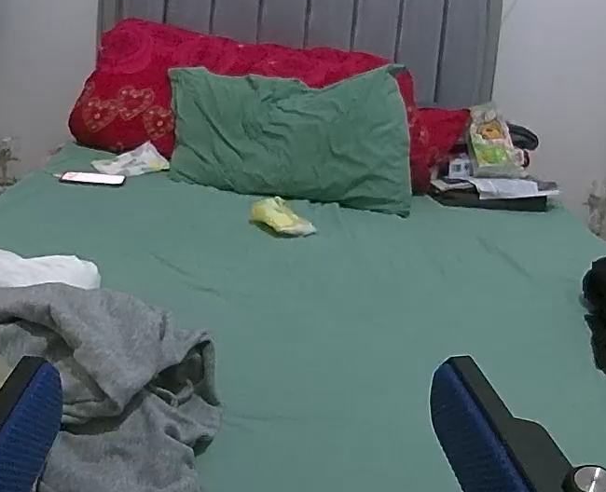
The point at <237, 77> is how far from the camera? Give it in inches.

about 58.4in

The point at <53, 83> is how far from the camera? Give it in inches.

about 75.3in

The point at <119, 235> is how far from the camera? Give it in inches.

about 41.1in

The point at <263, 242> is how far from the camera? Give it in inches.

about 43.3in

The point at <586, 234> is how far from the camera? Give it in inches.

about 55.4in

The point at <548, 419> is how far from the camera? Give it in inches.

about 25.7in

